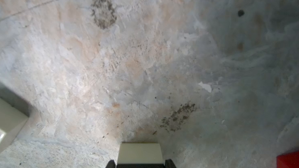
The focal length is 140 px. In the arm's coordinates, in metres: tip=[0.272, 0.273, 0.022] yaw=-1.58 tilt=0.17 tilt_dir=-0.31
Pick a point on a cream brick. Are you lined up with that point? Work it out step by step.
Cream brick: pixel (140, 152)
Going straight down, the gripper lands at: (138, 148)
Error right in the picture ≈ 0.001 m
Error up in the picture ≈ 0.006 m, ignoring height (the point only appears below the landing spot because of the viewpoint)
Picture right, in the arm's axes = (cos(yaw), sin(yaw)) = (cos(-1.58), sin(-1.58)) = (-0.009, -1.000)
Picture up, in the arm's axes = (-sin(yaw), cos(yaw)) = (1.000, -0.009)
Move = error right * picture right + error up * picture up = 0.001 * (-0.009, -1.000) + 0.006 * (1.000, -0.009) = (0.006, -0.001) m
Goal = tip + move = (0.272, 0.273) + (0.006, -0.001) = (0.278, 0.272) m
Length of the move = sqrt(0.006^2 + (-0.001)^2) = 0.006 m
Lined up (within 0.02 m)? 0.006 < 0.02, so yes
